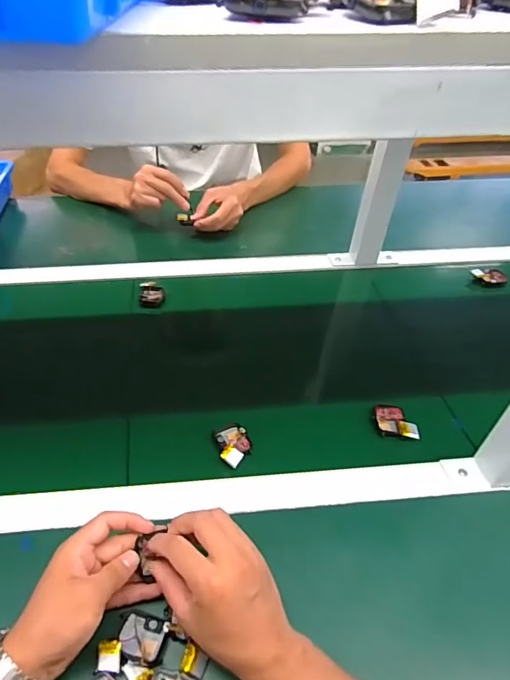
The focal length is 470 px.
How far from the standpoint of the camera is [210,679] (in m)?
0.376

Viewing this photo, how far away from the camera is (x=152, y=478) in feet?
1.704

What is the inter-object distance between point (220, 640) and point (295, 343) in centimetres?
89.1

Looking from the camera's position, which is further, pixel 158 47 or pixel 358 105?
pixel 358 105

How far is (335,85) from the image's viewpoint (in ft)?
0.897

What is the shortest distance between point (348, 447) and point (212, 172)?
736mm

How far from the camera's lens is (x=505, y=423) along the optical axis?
513 millimetres

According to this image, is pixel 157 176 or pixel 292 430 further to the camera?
pixel 157 176

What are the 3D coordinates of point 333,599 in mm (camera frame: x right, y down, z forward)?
(68, 235, 435)

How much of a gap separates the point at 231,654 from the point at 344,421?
0.318m

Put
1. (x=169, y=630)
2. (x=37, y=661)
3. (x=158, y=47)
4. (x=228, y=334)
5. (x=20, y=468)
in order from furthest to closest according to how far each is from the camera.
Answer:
1. (x=228, y=334)
2. (x=20, y=468)
3. (x=169, y=630)
4. (x=37, y=661)
5. (x=158, y=47)

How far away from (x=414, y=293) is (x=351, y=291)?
0.347 feet

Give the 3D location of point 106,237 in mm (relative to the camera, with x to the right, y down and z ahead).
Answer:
(-280, -189, 853)

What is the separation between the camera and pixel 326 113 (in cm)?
28.4

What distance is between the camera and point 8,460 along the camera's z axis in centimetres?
52.7

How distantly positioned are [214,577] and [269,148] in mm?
1035

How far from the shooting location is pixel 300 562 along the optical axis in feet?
1.499

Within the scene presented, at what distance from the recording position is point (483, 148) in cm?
255.1

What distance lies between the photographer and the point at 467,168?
2391mm

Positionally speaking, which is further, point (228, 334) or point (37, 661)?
point (228, 334)

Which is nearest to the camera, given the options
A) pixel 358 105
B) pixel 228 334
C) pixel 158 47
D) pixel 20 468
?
pixel 158 47

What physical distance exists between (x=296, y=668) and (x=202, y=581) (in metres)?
0.092

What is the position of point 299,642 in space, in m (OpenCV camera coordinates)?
(0.031, 0.233, 0.367)
